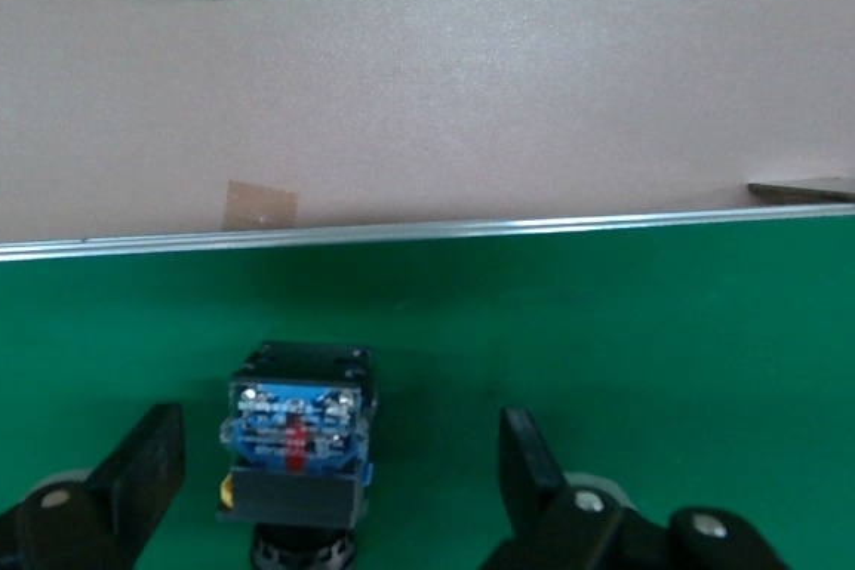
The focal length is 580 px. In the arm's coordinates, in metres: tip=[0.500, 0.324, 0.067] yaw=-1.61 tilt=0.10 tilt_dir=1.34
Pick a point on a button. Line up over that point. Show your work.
Button: at (295, 436)
Where the gripper would land: (346, 425)
Offset right in the image ≈ -0.009 m
Offset up in the image ≈ 0.009 m
Image right, in the arm's axes = (cos(yaw), sin(yaw)) = (cos(-1.61), sin(-1.61)) = (-0.039, -0.999)
Image up, in the arm's axes = (-sin(yaw), cos(yaw)) = (0.999, -0.039)
Move = offset right * image right + offset up * image up = -0.009 * (-0.039, -0.999) + 0.009 * (0.999, -0.039) = (0.009, 0.009) m
Goal = tip + move = (0.500, 0.324) + (0.009, 0.009) = (0.509, 0.333) m
Length of the move = sqrt(0.009^2 + 0.009^2) = 0.013 m
Lined up already (within 0.02 m)? 0.013 < 0.02, so yes
